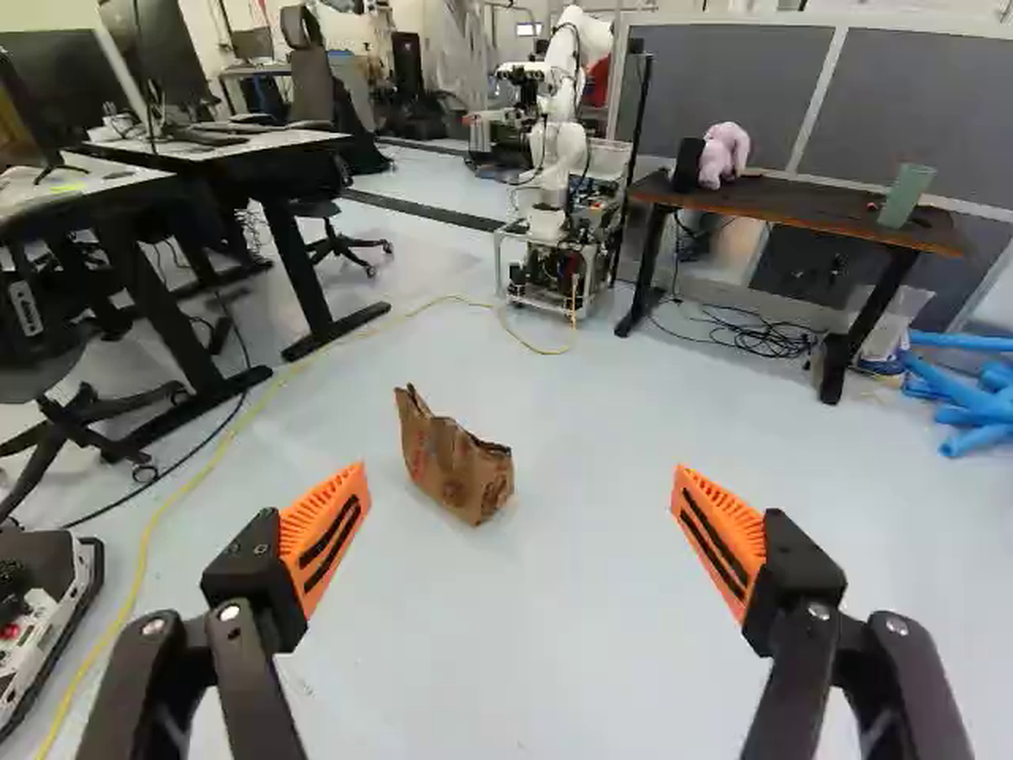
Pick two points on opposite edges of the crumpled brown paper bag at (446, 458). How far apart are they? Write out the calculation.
Real size ≈ 36.1 cm
Opposite edges: (399, 428), (507, 498)
Size in the image = sqrt((507 - 399)^2 + (498 - 428)^2) = 129 px
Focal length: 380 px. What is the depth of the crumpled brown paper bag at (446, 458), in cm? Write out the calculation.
Depth = focal length * real size / size in the image = 380 * 36.1 / 129 = 106.3 cm
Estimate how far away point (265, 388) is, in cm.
152.3
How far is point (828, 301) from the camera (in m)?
1.787
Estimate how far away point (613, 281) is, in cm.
210.5
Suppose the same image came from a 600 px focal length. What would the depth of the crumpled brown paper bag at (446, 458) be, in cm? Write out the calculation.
Depth = focal length * real size / size in the image = 600 * 36.1 / 129 = 167.9 cm
